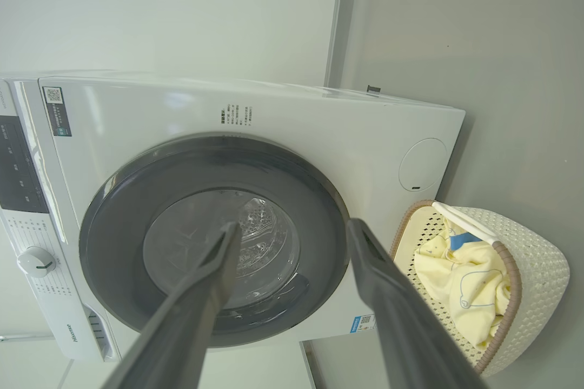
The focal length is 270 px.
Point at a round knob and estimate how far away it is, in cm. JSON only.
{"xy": [35, 263], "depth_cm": 43.9}
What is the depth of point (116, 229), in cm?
42.1
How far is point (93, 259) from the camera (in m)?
0.425
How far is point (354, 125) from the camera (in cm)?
43.0
